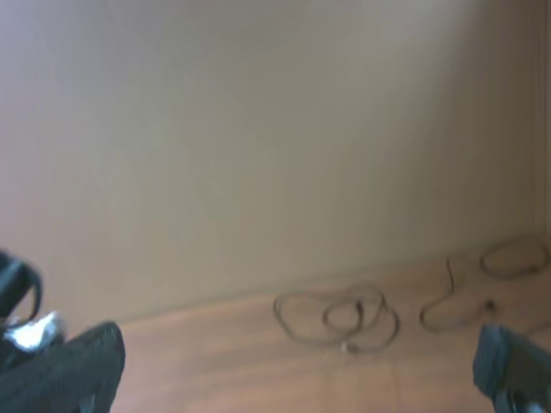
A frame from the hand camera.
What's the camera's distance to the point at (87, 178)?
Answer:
It's 84.0 centimetres away.
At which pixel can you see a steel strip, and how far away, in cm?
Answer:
I can't see the steel strip here.
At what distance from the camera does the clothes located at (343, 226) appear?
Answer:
This photo doesn't show any clothes.
